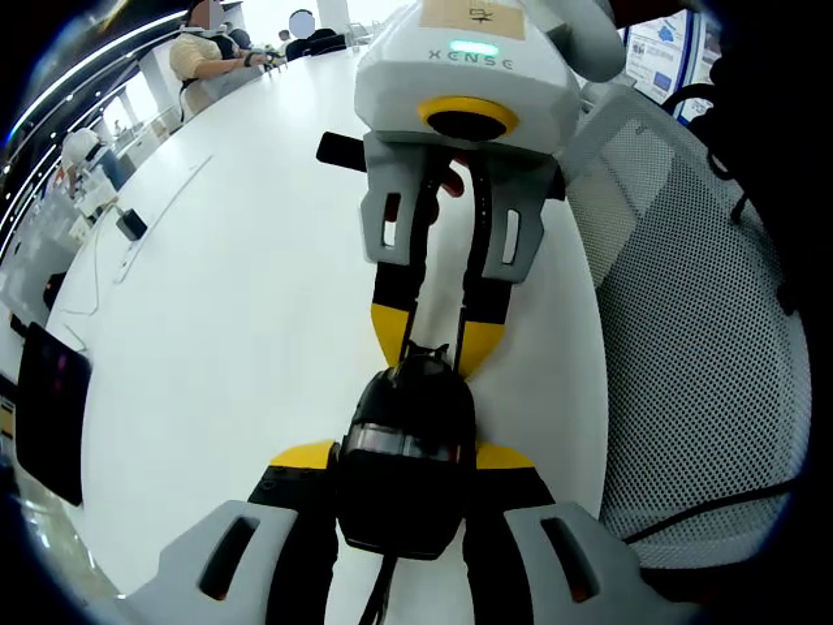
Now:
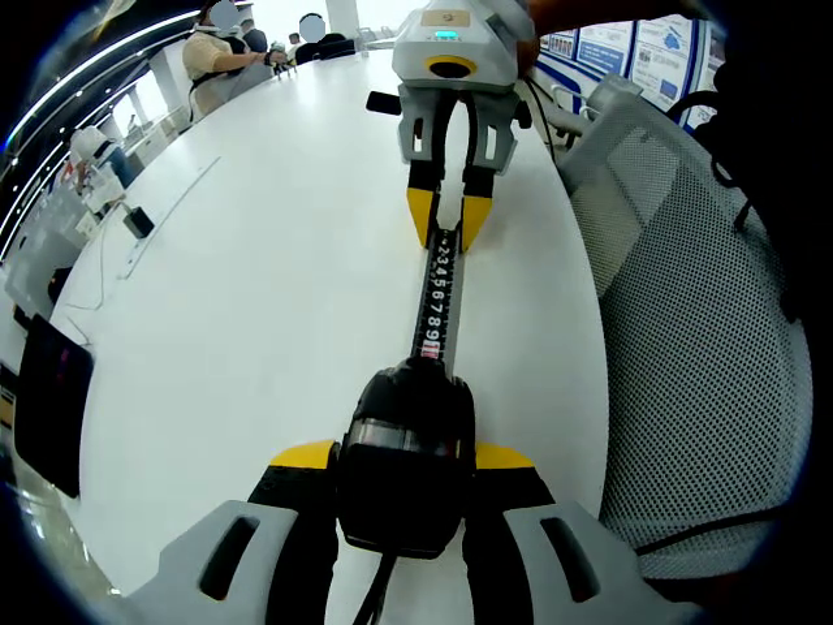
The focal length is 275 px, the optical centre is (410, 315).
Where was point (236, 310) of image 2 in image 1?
[229, 311]
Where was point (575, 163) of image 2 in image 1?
[571, 155]
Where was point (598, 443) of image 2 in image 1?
[597, 437]
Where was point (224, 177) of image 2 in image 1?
[215, 178]
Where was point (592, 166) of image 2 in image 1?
[587, 157]
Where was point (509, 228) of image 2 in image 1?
hidden
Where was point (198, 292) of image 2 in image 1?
[192, 294]
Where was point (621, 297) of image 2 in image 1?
[618, 289]
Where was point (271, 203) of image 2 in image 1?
[263, 202]
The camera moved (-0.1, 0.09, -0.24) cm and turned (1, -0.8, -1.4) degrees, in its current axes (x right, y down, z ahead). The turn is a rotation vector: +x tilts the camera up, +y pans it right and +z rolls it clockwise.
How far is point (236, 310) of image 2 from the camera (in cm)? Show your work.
Same point in image 1: (229, 311)
Lens distortion: too large to triangulate
Depth ≈ 21.0 cm
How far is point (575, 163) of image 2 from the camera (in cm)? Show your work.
Same point in image 1: (571, 155)
Lens distortion: too large to triangulate
Depth ≈ 26.6 cm
